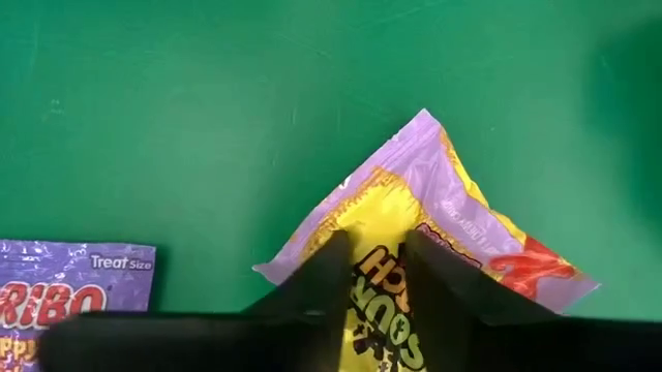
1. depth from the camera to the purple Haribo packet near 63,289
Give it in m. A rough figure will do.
0.08 m
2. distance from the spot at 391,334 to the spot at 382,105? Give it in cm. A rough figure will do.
7 cm
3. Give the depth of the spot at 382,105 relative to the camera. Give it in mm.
105 mm
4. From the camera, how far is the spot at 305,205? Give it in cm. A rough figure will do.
10 cm
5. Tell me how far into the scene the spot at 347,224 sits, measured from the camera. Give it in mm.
94 mm
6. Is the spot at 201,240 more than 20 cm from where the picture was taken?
no
